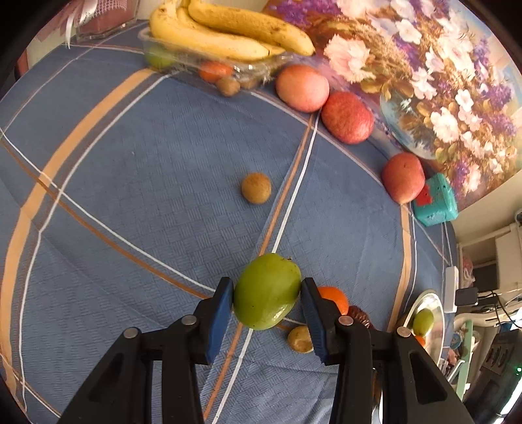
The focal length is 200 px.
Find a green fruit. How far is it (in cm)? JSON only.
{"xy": [267, 291], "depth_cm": 10.6}
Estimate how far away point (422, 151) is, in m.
0.26
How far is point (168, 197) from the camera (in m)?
0.14
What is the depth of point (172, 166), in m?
0.15
